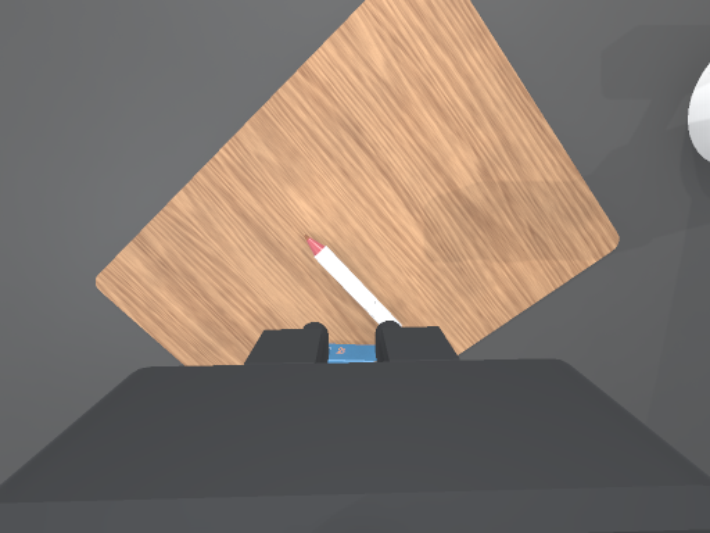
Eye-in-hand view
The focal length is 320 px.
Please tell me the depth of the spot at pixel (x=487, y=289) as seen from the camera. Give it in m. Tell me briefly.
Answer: About 0.259 meters.
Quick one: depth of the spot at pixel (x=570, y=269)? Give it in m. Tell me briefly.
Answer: Around 0.252 meters.
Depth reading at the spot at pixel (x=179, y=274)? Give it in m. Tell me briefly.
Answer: 0.261 meters, roughly.
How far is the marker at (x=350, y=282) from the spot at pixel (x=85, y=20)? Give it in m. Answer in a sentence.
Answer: My estimate is 0.253 meters.
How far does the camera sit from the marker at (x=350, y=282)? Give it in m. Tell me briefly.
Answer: 0.246 meters from the camera.
